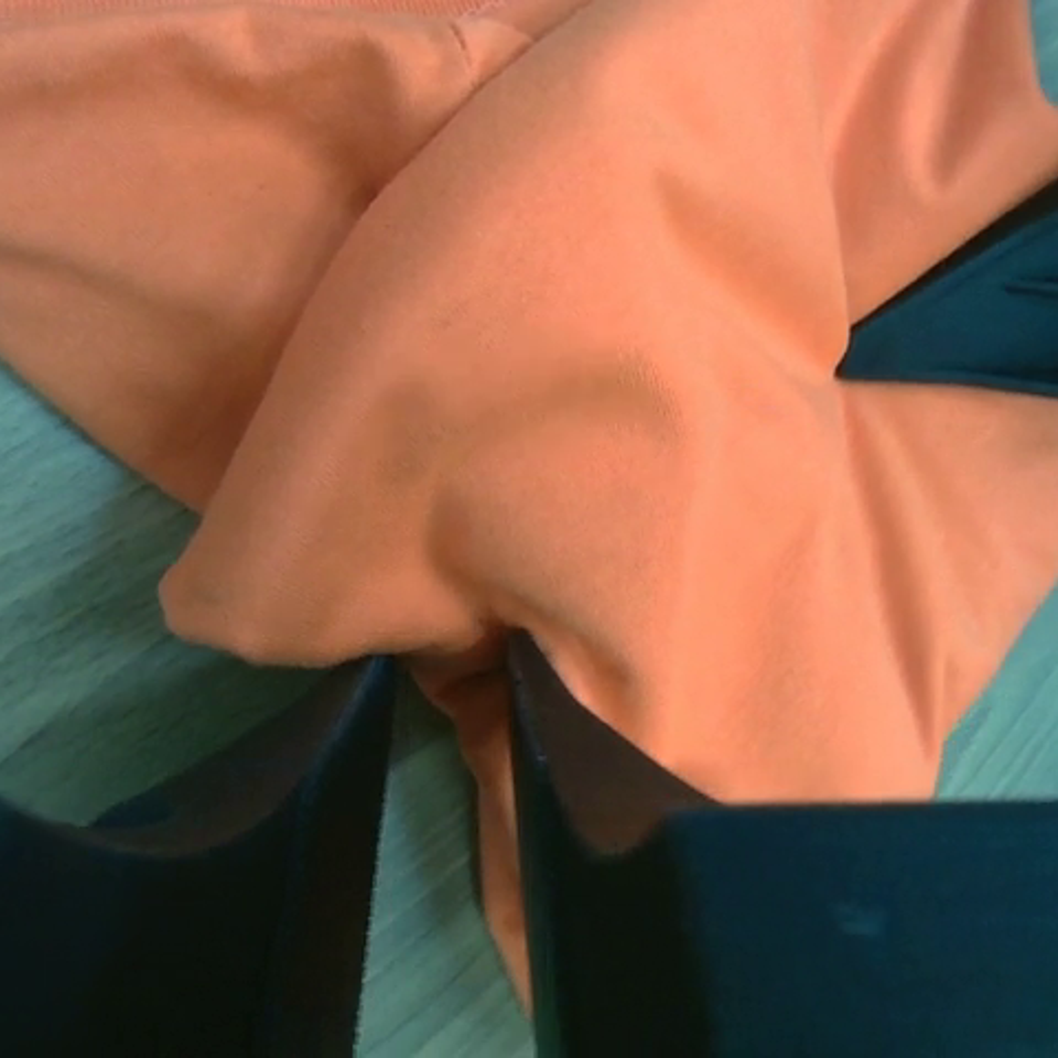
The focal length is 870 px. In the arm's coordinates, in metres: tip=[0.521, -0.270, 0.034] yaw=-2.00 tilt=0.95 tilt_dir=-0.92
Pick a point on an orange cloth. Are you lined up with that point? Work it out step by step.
Orange cloth: pixel (472, 303)
Where the gripper would land if it went straight down: (444, 648)
Error right in the image ≈ -0.011 m, after correcting for the viewing angle (in raw pixels, the point is right of the landing spot)
Error up in the image ≈ 0.053 m
Image right, in the arm's axes = (cos(yaw), sin(yaw)) = (cos(-2.00), sin(-2.00)) = (-0.416, -0.909)
Image up, in the arm's axes = (-sin(yaw), cos(yaw)) = (0.909, -0.416)
Move = error right · image right + error up · image up = -0.011 · (-0.416, -0.909) + 0.053 · (0.909, -0.416) = (0.053, -0.012) m
Goal = tip + move = (0.521, -0.270) + (0.053, -0.012) = (0.574, -0.282) m
Distance to move = √(0.053² + (-0.012)²) = 0.054 m
Lined up (within 0.02 m)? 0.054 ≥ 0.02, so no
